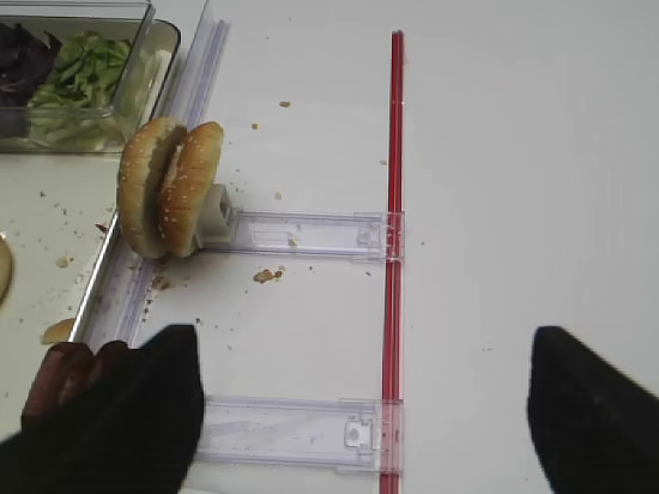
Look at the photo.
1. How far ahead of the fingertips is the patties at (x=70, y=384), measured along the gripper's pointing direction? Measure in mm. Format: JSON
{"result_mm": 134}
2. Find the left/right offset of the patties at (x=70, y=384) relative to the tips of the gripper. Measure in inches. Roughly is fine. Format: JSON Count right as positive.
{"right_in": -6}
